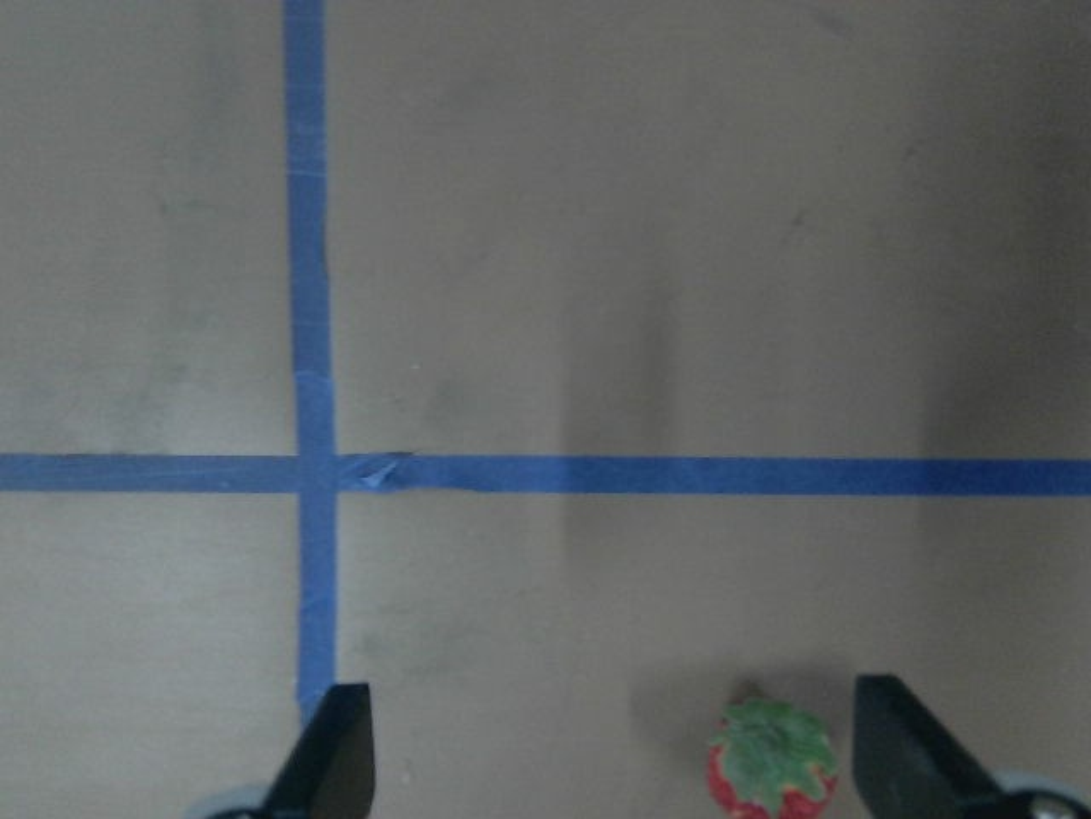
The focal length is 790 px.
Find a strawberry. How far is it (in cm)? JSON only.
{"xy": [771, 758], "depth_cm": 19.4}
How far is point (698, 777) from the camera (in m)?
0.220
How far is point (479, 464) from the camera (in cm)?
20.8
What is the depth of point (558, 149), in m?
0.198
